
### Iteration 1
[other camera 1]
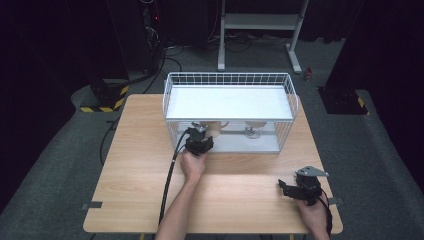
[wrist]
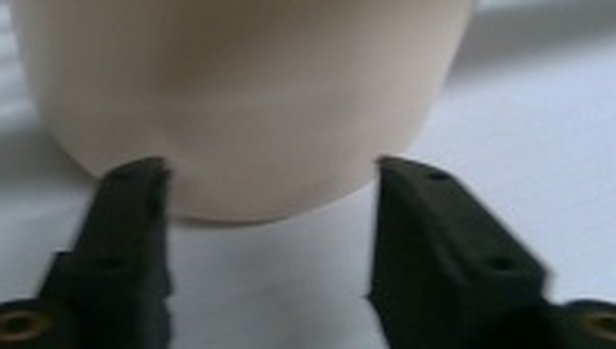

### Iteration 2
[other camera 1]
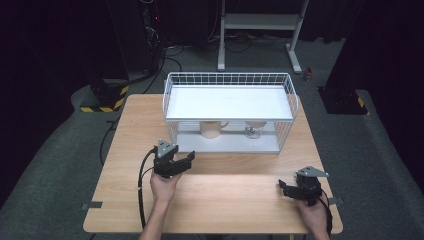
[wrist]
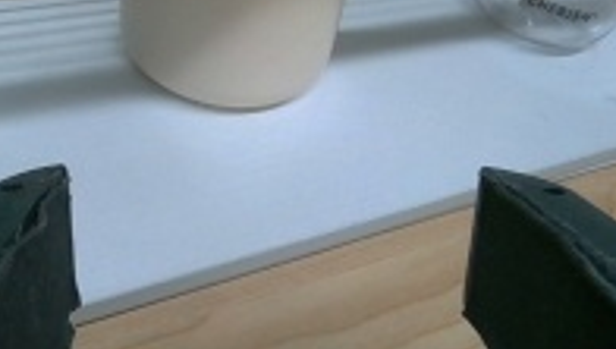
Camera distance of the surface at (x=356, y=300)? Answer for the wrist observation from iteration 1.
The camera's distance to the surface at (x=356, y=300) comes out to 12.8 centimetres.
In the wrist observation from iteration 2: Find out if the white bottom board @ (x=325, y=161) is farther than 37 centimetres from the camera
no
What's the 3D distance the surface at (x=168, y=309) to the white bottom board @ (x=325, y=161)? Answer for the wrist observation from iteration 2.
The estimated distance from the white bottom board @ (x=325, y=161) to the surface at (x=168, y=309) is 8.0 centimetres.
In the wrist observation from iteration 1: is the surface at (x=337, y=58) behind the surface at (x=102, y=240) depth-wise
yes
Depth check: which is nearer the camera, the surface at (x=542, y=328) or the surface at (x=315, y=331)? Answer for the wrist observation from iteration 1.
When the surface at (x=542, y=328) and the surface at (x=315, y=331) are compared by distance to the camera, the closer is the surface at (x=542, y=328).
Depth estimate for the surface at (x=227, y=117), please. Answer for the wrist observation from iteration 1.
Relative to the camera, the surface at (x=227, y=117) sits at a depth of 9.1 centimetres.
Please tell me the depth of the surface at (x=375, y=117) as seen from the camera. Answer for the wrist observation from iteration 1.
From the lens, the surface at (x=375, y=117) is about 10.5 centimetres away.
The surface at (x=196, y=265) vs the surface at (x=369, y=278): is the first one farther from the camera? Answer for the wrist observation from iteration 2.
no
